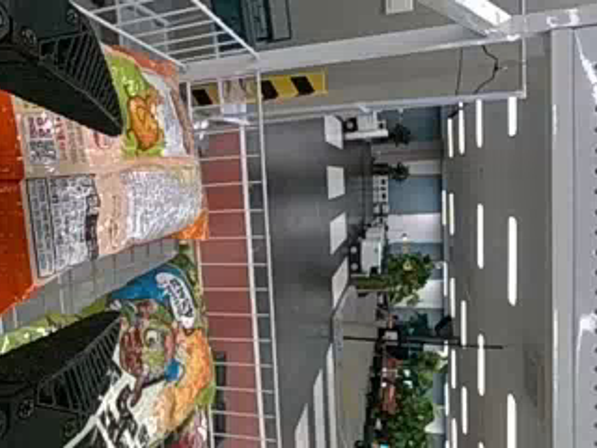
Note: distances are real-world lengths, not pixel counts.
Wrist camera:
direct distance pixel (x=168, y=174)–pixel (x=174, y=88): 9.0 cm.
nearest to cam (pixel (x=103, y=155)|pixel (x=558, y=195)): Pixel (x=103, y=155).
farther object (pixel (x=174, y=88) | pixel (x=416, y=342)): Pixel (x=416, y=342).
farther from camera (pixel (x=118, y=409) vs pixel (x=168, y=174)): Pixel (x=168, y=174).
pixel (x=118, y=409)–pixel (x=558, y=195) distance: 36.2 cm.
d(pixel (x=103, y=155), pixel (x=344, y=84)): 196.8 cm.
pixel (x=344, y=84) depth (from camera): 205.1 cm.
